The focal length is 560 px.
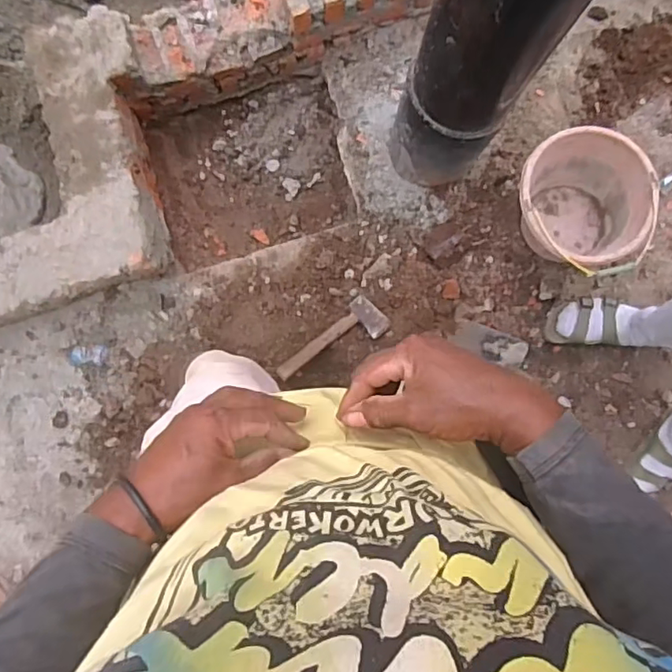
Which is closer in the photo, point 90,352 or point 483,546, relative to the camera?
point 483,546

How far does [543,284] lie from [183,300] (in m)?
0.84

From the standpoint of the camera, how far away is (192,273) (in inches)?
53.18

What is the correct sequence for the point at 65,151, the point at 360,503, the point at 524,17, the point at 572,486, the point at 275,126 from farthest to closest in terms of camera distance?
the point at 275,126, the point at 65,151, the point at 524,17, the point at 572,486, the point at 360,503

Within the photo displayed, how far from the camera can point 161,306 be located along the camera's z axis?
1.30m

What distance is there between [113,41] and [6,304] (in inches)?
22.64

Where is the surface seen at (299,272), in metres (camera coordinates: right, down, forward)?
(-0.087, -0.150, 1.319)

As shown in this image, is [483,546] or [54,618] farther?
[54,618]

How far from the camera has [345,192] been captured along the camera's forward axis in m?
1.44

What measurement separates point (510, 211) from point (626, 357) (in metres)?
0.44

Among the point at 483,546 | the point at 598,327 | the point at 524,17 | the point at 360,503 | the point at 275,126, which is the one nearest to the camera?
the point at 483,546

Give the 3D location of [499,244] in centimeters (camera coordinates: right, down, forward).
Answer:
(37.9, -21.3, 129.3)

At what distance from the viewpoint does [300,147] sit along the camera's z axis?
4.669 feet

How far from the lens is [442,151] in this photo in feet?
3.50

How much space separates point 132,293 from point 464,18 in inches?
35.73

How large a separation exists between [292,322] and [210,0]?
713 millimetres

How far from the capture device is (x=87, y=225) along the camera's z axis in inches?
45.22

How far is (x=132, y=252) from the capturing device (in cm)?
114.9

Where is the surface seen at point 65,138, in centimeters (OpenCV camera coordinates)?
(-55.2, -40.4, 114.2)

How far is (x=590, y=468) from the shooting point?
1.146ft

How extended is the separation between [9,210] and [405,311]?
0.96 m

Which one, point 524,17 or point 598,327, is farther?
point 598,327

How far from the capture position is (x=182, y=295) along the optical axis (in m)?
1.32
